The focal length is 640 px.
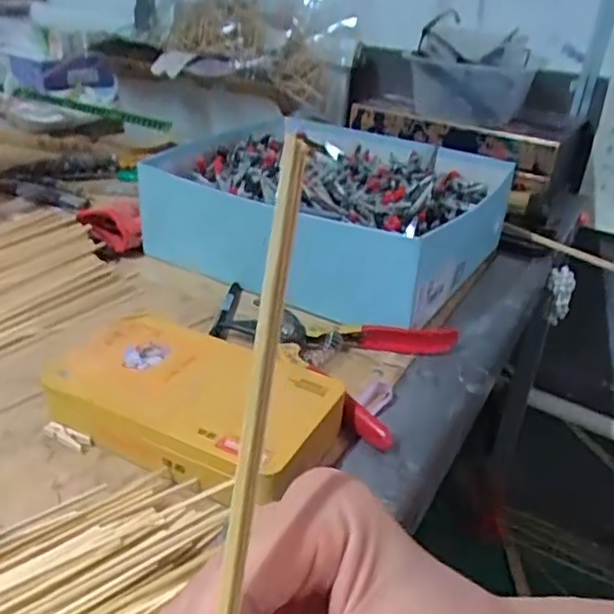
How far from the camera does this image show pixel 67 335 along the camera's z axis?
0.54 meters

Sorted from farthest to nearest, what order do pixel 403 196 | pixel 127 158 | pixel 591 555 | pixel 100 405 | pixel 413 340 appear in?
pixel 591 555, pixel 127 158, pixel 403 196, pixel 413 340, pixel 100 405

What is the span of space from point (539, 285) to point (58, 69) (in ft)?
3.02

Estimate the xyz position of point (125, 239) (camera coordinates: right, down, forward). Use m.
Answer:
(-0.189, -0.070, 0.667)

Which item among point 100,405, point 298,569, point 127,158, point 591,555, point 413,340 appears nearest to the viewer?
point 298,569

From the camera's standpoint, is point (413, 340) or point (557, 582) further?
point (557, 582)

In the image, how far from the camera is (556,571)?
1.20m

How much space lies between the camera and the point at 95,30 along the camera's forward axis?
1213 millimetres

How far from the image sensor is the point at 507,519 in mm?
1185

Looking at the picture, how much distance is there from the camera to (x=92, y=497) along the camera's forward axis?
375 millimetres

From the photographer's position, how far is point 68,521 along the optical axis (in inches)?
13.94

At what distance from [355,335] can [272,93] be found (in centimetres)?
54.7

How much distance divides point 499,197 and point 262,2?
53.6cm

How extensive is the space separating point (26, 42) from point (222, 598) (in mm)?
1238

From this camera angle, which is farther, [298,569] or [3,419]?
[3,419]

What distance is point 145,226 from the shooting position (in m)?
0.65

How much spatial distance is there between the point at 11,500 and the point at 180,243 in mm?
317

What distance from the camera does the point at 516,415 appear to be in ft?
3.58

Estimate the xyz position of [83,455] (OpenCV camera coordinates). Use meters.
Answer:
(-0.145, 0.096, 0.416)

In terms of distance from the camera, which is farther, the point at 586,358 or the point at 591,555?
the point at 591,555

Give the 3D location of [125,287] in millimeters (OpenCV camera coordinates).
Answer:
(-169, -18, 599)

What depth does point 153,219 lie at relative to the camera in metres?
0.64

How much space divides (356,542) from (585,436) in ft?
3.38
